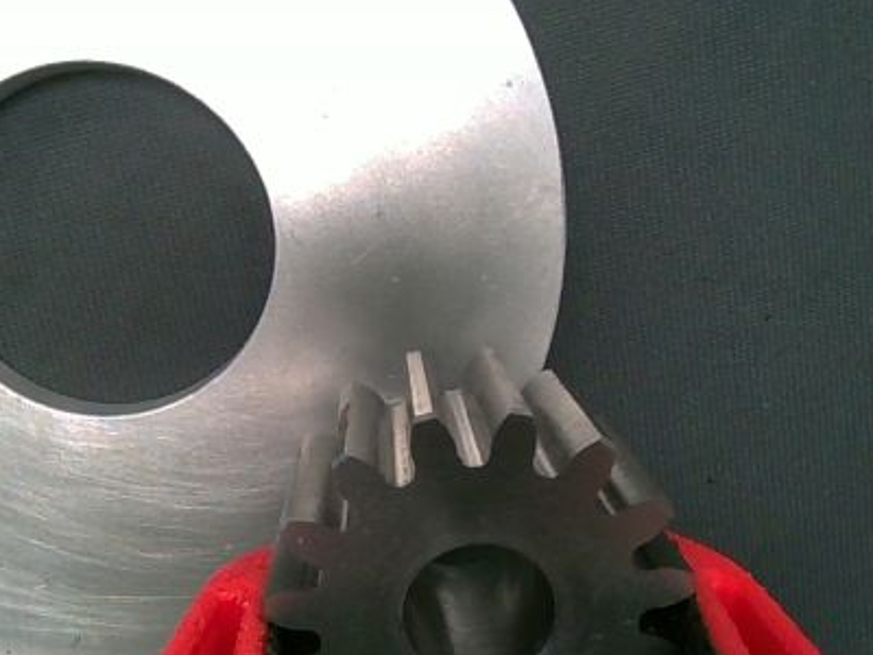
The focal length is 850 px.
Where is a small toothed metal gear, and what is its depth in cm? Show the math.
Position in the image: (468, 540)
Opposite edges: (284, 522), (639, 623)
Size in the image = √((639 - 284)² + (623 - 522)²) = 369 px
Physical size ≈ 3.5 cm
Depth = focal length × physical size / size in the image = 850 × 3.5 / 369 = 8.1 cm
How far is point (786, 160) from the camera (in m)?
0.130
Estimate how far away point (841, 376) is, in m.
0.140
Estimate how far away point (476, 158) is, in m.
0.121
